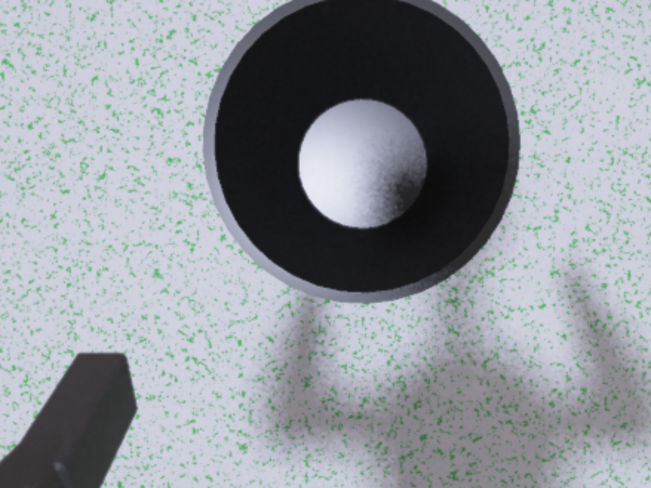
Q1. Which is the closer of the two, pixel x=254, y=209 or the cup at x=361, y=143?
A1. pixel x=254, y=209

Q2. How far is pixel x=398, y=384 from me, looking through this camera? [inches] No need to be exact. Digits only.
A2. 12

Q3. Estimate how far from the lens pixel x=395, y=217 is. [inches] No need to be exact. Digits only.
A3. 11

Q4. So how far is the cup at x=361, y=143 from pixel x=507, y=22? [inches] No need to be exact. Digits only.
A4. 3

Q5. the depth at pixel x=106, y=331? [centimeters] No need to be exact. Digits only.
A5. 30

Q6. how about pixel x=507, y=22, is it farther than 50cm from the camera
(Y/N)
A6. N.

